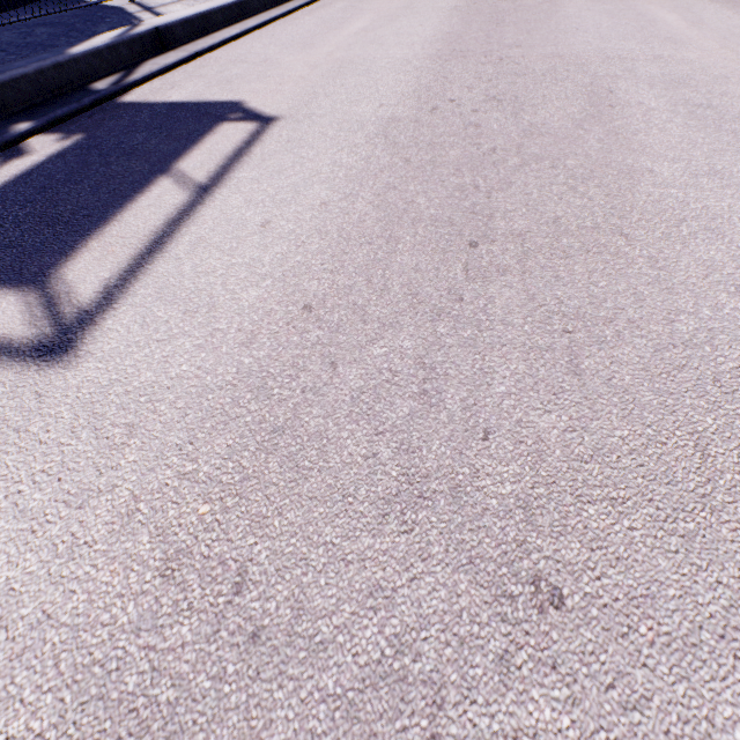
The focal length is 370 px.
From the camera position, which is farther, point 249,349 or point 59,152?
point 59,152

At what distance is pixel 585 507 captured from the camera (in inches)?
34.0

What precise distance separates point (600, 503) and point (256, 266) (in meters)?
1.43

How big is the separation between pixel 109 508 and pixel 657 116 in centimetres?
352

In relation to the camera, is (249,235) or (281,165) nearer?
(249,235)

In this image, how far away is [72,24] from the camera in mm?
5836

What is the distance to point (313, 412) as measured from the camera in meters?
1.07

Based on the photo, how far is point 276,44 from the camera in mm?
4492

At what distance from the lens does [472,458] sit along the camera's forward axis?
3.14 ft

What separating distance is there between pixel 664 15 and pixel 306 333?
6.37 metres

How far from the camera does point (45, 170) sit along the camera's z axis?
2.33 meters

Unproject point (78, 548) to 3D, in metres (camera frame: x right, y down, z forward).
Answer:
(-0.68, 0.42, 0.86)

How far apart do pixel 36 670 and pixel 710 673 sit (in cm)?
127

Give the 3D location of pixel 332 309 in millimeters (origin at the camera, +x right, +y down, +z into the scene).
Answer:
(-137, -222, 1354)

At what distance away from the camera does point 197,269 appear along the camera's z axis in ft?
5.10

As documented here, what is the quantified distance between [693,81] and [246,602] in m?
4.30

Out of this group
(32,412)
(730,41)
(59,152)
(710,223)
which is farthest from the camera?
(730,41)

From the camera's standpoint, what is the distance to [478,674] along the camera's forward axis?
68 centimetres

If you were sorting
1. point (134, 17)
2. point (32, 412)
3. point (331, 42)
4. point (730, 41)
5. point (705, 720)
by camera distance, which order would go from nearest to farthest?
point (705, 720), point (32, 412), point (730, 41), point (331, 42), point (134, 17)

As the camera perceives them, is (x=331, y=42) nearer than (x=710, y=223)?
No

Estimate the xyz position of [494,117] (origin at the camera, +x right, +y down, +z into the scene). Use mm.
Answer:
(849, -1726, 2527)

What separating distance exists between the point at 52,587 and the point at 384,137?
2666 mm

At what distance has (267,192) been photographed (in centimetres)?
198
